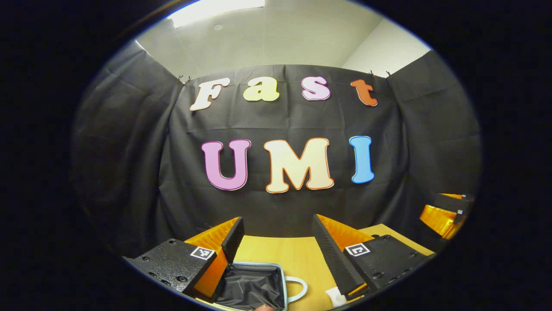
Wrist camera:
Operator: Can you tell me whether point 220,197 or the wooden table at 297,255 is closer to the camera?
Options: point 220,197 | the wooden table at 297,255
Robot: the wooden table at 297,255
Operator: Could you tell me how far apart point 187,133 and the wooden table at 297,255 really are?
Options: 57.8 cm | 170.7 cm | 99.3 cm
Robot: 99.3 cm
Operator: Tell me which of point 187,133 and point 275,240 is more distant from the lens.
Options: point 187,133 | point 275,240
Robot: point 187,133
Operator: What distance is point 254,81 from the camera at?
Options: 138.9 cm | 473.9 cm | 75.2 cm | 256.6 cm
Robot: 75.2 cm
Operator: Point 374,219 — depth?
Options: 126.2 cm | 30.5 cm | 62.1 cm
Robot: 62.1 cm
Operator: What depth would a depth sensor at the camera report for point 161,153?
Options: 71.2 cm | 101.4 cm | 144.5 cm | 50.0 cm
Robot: 71.2 cm
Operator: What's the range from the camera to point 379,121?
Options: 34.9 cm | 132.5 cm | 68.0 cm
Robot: 68.0 cm
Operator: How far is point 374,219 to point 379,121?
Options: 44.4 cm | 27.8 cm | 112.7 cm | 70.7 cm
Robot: 70.7 cm
